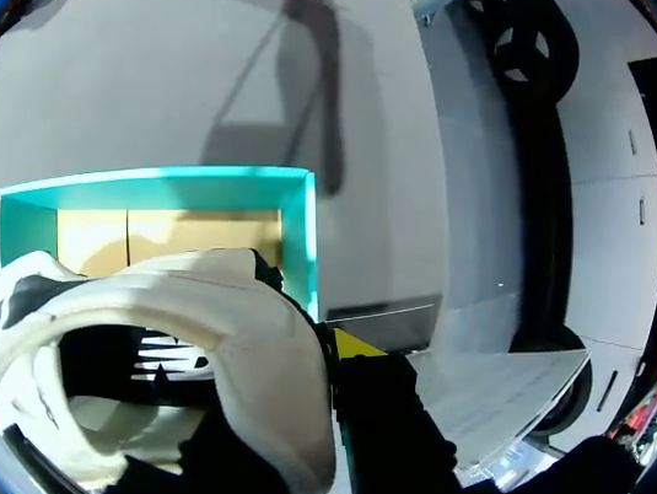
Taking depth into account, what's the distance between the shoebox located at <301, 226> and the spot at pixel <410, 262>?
24.4 cm
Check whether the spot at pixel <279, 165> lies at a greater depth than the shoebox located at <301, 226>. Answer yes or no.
yes
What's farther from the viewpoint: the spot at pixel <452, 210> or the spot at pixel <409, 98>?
the spot at pixel <452, 210>
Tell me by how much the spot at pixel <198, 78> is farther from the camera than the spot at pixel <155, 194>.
7.5 cm
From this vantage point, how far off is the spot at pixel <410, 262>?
40.5 cm
